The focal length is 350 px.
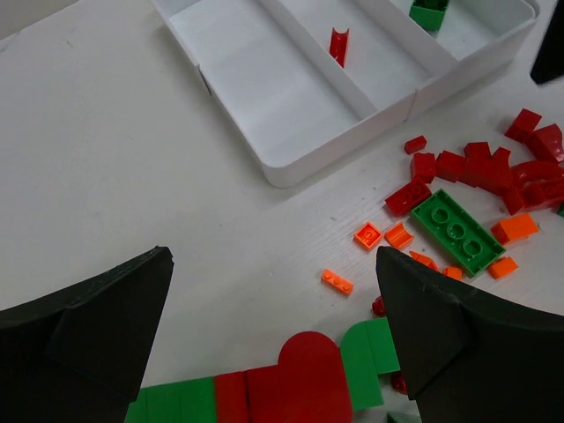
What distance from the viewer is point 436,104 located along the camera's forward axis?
307mm

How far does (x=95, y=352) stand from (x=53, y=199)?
28.5cm

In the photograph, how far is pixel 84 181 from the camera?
12.67 inches

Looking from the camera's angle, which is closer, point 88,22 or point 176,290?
point 176,290

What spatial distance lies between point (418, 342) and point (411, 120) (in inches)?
9.71

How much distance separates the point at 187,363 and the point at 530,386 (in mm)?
237

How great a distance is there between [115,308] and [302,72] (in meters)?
0.293

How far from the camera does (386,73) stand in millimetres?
322

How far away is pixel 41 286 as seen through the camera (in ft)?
0.941

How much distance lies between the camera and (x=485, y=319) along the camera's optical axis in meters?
0.070

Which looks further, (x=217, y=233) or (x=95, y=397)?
(x=217, y=233)

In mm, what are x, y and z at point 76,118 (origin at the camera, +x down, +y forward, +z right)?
(-101, 353, -215)

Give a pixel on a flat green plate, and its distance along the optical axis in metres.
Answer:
[456, 231], 0.257 metres

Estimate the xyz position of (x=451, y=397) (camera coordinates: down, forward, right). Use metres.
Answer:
(0.044, 0.083, 0.041)

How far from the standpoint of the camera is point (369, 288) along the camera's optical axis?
10.06 inches

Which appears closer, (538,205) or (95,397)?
(95,397)

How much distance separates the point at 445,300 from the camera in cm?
8.6

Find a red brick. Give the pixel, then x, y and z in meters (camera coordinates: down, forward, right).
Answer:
(339, 42), at (-0.164, 0.324, 0.052)

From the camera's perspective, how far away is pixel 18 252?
302 millimetres
